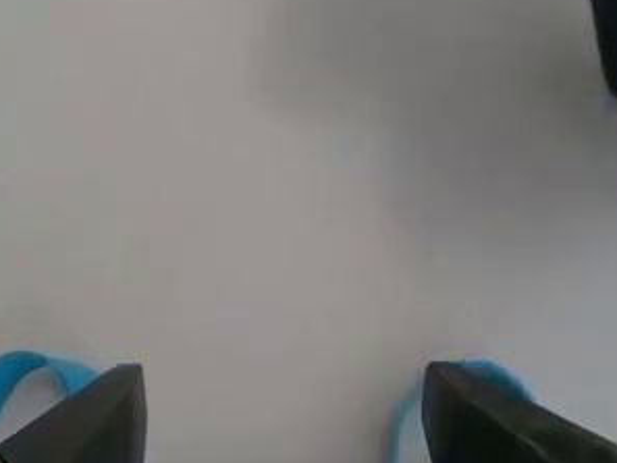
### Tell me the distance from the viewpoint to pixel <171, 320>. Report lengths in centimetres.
It's about 21.5 cm away.

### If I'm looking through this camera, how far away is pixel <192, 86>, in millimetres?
Somewhere near 249 mm.

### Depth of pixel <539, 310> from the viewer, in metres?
0.211 m, roughly.

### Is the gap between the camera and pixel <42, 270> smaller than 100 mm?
nope

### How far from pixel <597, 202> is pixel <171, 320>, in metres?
Close to 0.139 m.

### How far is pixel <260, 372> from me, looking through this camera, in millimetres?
Approximately 207 mm.

